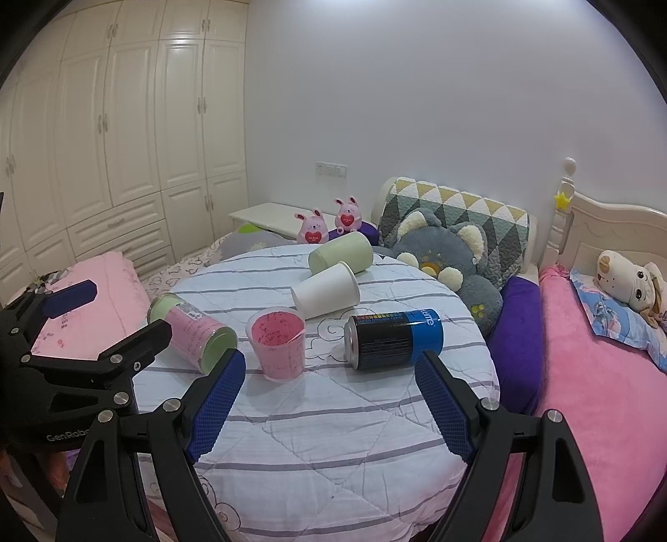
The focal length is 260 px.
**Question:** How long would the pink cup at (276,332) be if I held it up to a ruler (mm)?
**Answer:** Probably 84 mm.

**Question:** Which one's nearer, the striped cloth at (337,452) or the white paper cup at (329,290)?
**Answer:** The striped cloth, it seems.

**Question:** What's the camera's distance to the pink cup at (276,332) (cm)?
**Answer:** The camera is 28.8 cm from the pink cup at (276,332).

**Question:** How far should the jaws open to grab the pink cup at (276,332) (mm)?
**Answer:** Somewhere near 56 mm.

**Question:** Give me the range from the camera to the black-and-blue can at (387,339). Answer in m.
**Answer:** Maybe 0.274 m.

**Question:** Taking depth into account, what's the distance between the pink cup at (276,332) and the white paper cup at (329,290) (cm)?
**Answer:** About 10.9 cm apart.

